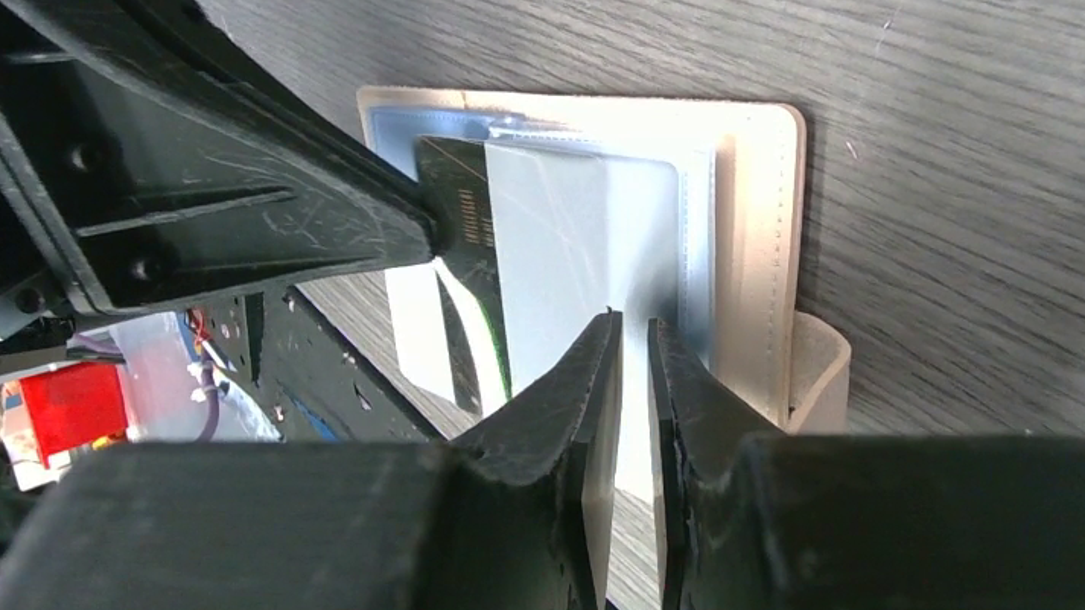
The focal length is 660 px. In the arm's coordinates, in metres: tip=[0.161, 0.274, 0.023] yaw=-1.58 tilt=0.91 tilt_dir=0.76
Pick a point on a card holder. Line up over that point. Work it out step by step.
Card holder: at (755, 256)
Spot straight below the gripper: (641, 327)
Offset right in the picture ~ 0.028 m
Offset up in the picture ~ 0.022 m
Picture right, in the arm's axes = (cos(yaw), sin(yaw)) = (cos(-1.58), sin(-1.58)) = (-0.009, -1.000)
Picture up, in the arm's axes = (-sin(yaw), cos(yaw)) = (1.000, -0.009)
Move = offset right * picture right + offset up * picture up = 0.028 * (-0.009, -1.000) + 0.022 * (1.000, -0.009) = (0.022, -0.028) m
Target = tip + move = (0.161, 0.274) + (0.022, -0.028) = (0.183, 0.246) m
Distance to move = sqrt(0.022**2 + (-0.028)**2) = 0.036 m
Already lined up (within 0.02 m)? 0.036 >= 0.02, so no
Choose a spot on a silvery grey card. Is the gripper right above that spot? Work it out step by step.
Silvery grey card: at (580, 241)
Spot straight below the gripper: (641, 327)
Offset right in the picture ~ -0.016 m
Offset up in the picture ~ 0.019 m
Picture right, in the arm's axes = (cos(yaw), sin(yaw)) = (cos(-1.58), sin(-1.58)) = (-0.009, -1.000)
Picture up, in the arm's axes = (-sin(yaw), cos(yaw)) = (1.000, -0.009)
Move = offset right * picture right + offset up * picture up = -0.016 * (-0.009, -1.000) + 0.019 * (1.000, -0.009) = (0.019, 0.016) m
Target = tip + move = (0.161, 0.274) + (0.019, 0.016) = (0.180, 0.290) m
Distance to move = sqrt(0.019**2 + 0.016**2) = 0.025 m
Lined up (within 0.02 m)? 0.025 >= 0.02, so no
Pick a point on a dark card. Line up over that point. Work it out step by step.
Dark card: at (458, 256)
Spot straight below the gripper: (641, 327)
Offset right in the picture ~ -0.062 m
Offset up in the picture ~ 0.007 m
Picture right, in the arm's axes = (cos(yaw), sin(yaw)) = (cos(-1.58), sin(-1.58)) = (-0.009, -1.000)
Picture up, in the arm's axes = (-sin(yaw), cos(yaw)) = (1.000, -0.009)
Move = offset right * picture right + offset up * picture up = -0.062 * (-0.009, -1.000) + 0.007 * (1.000, -0.009) = (0.008, 0.062) m
Target = tip + move = (0.161, 0.274) + (0.008, 0.062) = (0.169, 0.336) m
Distance to move = sqrt(0.008**2 + 0.062**2) = 0.063 m
Already lined up (within 0.02 m)? 0.063 >= 0.02, so no
